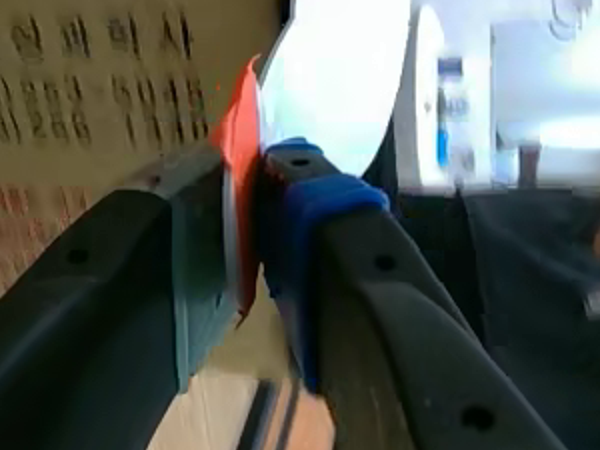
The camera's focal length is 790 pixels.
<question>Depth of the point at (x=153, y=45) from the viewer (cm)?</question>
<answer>Its depth is about 14.6 centimeters.</answer>
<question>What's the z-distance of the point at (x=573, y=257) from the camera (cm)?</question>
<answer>Depth: 105.9 centimeters.</answer>
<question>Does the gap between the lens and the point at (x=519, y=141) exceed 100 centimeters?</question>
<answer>Yes</answer>
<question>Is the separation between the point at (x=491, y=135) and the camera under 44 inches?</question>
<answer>No</answer>
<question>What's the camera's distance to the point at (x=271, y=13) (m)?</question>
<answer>It's 0.137 meters away.</answer>
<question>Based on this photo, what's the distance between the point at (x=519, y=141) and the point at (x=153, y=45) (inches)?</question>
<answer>They're about 110.8 inches apart.</answer>
